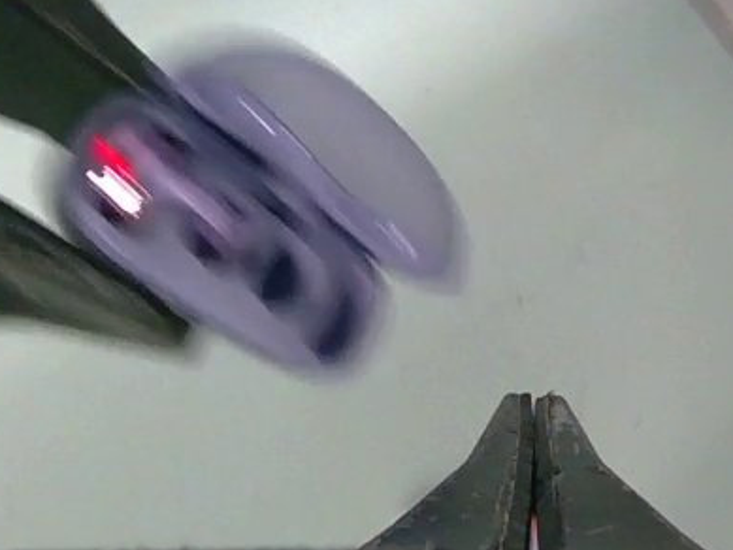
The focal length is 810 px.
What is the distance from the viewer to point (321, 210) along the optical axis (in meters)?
0.145

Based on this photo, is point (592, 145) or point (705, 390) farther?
point (592, 145)

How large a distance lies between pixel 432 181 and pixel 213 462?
0.336 metres

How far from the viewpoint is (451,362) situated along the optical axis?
473 millimetres

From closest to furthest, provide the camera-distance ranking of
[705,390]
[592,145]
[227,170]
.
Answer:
[227,170], [705,390], [592,145]

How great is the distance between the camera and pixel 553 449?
0.108 meters

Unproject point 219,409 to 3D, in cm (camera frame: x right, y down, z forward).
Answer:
(-7.5, 7.2, 45.4)

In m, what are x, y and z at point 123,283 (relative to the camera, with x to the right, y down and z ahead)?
(-0.038, 0.002, 0.143)

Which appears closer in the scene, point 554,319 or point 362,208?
point 362,208

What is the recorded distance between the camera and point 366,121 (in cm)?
13.3

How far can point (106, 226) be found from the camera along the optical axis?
136 mm

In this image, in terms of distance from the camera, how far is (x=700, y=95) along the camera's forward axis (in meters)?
0.542

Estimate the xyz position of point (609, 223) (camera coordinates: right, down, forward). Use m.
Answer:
(0.157, -0.034, 0.508)

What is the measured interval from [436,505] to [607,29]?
1.706ft

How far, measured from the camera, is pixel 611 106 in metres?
0.531

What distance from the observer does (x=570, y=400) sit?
18.68 inches

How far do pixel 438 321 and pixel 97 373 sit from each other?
0.597 ft

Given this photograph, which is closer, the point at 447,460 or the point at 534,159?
the point at 447,460

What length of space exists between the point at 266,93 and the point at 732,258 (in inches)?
18.19

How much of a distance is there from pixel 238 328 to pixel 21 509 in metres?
0.336

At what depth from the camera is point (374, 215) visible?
140 millimetres

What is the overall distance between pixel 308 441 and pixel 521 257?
16.7 cm

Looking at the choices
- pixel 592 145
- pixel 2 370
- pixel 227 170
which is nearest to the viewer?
pixel 227 170
